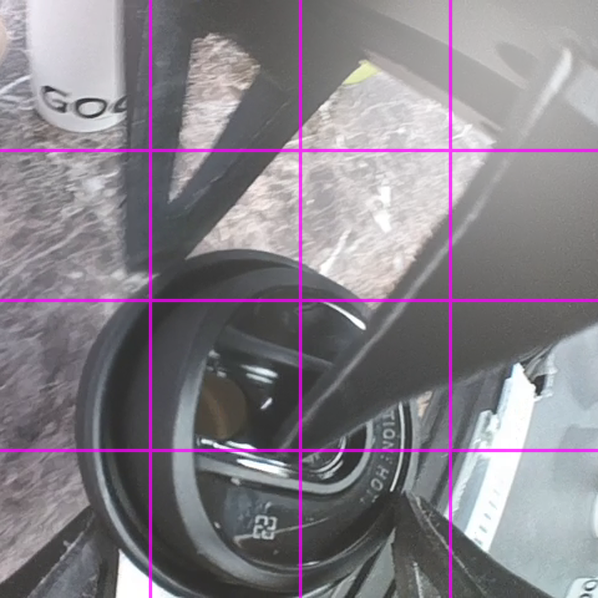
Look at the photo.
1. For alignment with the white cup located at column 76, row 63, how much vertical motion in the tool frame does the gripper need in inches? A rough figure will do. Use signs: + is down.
-5
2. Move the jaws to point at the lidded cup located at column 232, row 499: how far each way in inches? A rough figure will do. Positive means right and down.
[0, -1]
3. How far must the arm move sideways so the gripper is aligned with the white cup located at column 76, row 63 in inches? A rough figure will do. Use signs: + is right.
-3
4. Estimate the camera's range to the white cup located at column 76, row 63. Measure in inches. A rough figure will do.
6
